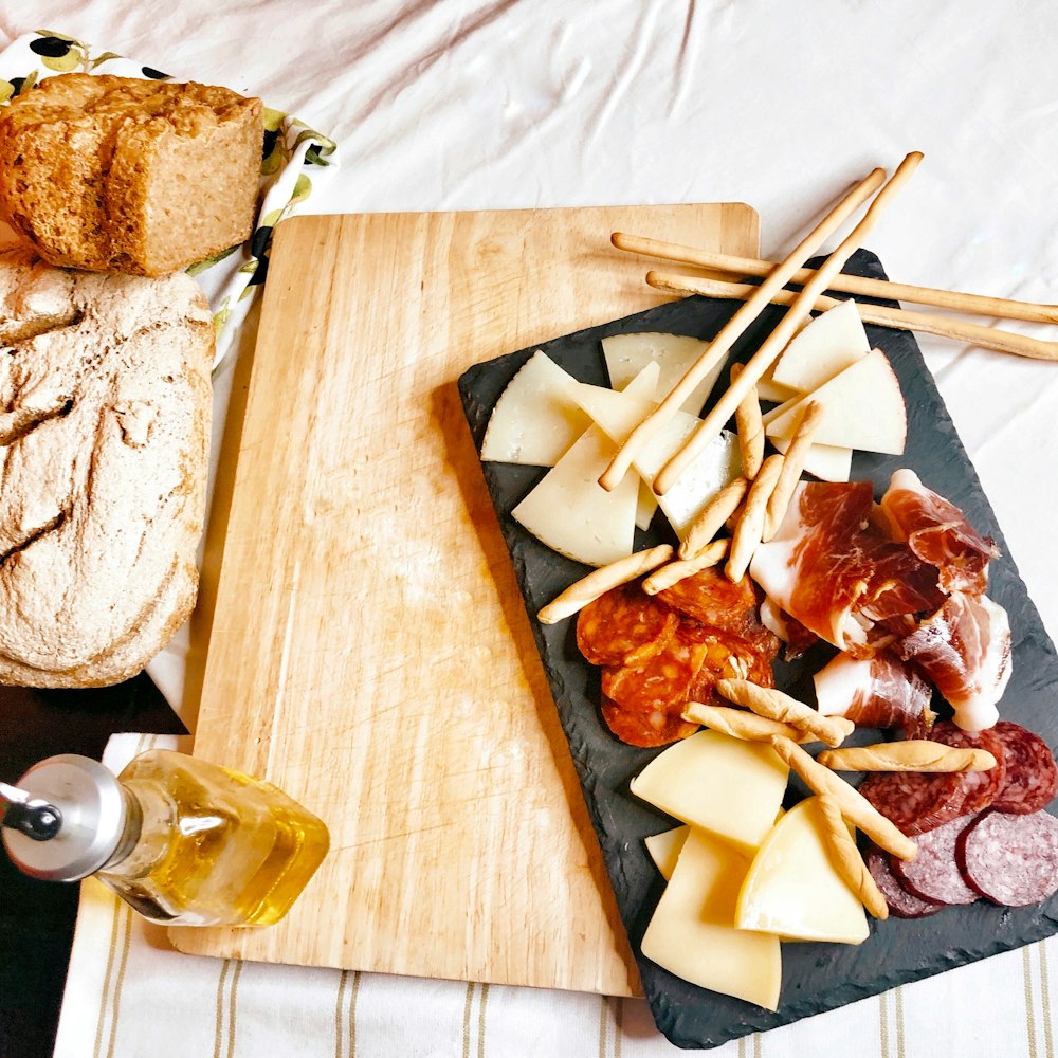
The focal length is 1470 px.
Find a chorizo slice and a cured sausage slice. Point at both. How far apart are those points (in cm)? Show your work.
Chorizo slice: pixel (624, 626), depth ~ 66.7 cm
Cured sausage slice: pixel (653, 693), depth ~ 65.2 cm
Offset in the image plane ~ 3.1 cm
Depth offset = 66.7 - 65.2 = 1.5 cm
Distance = sqrt(offset in the image plane**2 + depth offset**2) = sqrt(3.1**2 + 1.5**2) = 3.4 cm
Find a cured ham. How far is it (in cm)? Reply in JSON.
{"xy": [841, 566], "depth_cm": 64.8}
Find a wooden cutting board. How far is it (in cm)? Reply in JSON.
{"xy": [414, 596], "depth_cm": 70.5}
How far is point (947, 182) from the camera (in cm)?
76.2
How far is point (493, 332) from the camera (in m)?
0.734
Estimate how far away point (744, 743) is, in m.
0.657
